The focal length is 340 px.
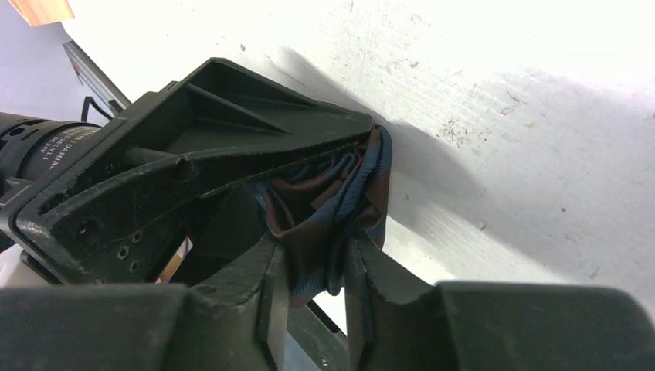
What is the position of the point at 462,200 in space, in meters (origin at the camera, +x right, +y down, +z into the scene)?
(0.058, 0.007, 0.141)

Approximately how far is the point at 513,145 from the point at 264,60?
14.0 cm

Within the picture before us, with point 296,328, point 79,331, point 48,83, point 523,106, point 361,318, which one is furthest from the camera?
point 48,83

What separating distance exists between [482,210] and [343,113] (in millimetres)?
72

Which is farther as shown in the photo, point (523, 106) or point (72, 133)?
point (72, 133)

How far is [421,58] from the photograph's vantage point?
4.82 inches

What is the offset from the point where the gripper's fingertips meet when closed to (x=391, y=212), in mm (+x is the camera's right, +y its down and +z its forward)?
(39, -3, 30)

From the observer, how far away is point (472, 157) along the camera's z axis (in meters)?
0.127

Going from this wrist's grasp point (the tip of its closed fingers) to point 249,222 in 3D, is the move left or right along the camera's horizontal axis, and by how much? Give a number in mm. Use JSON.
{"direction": "left", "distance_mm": 36}

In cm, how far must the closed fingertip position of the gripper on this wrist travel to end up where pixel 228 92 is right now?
7.6

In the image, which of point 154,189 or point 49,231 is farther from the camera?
point 154,189

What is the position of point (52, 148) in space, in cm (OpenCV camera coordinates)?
(-11.6, -1.6, 14.2)

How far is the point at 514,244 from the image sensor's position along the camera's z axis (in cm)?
13.3

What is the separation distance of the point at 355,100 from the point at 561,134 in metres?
0.084

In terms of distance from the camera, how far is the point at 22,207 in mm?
94

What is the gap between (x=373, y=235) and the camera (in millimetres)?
140

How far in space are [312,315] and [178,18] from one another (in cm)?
30.5

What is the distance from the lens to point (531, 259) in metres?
0.130

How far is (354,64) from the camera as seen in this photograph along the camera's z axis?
0.481 feet

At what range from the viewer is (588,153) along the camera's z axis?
99 millimetres

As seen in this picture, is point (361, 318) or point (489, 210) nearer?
point (361, 318)

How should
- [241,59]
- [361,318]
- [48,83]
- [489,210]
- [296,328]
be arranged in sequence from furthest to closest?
[48,83], [296,328], [241,59], [489,210], [361,318]

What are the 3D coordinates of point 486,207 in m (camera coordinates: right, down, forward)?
(0.065, 0.009, 0.134)

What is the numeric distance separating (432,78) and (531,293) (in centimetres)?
10.5

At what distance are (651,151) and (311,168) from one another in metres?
0.107

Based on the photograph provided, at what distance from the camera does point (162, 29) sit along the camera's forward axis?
276mm

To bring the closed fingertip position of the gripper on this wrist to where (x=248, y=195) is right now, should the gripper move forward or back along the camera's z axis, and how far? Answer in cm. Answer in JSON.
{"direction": "forward", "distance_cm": 3.1}
